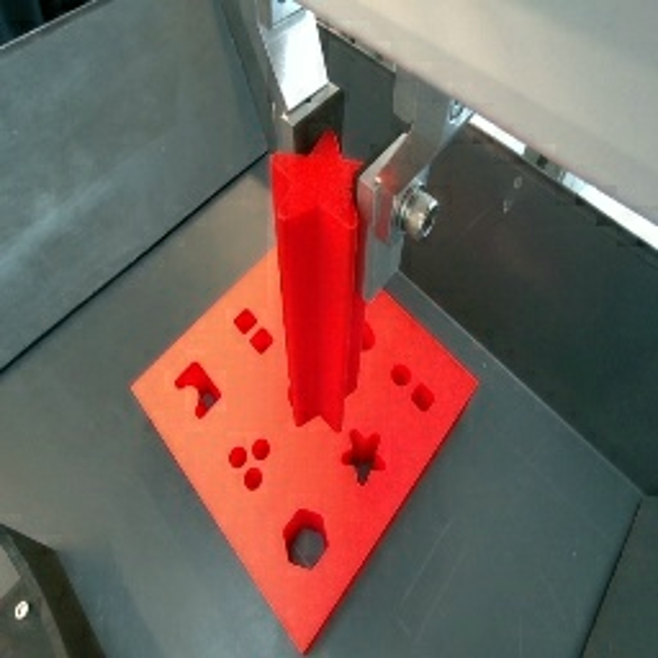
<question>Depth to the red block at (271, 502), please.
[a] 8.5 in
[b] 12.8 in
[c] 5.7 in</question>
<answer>[b] 12.8 in</answer>
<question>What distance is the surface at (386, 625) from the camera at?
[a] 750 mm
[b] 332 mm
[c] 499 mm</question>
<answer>[b] 332 mm</answer>
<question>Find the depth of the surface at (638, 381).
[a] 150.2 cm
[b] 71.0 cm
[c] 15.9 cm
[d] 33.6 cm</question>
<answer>[d] 33.6 cm</answer>
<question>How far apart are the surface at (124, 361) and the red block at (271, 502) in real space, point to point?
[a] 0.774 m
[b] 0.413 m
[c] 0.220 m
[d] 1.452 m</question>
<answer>[c] 0.220 m</answer>
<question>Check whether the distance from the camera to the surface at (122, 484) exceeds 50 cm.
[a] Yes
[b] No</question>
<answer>[b] No</answer>
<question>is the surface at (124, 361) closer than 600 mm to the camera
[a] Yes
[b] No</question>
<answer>[a] Yes</answer>
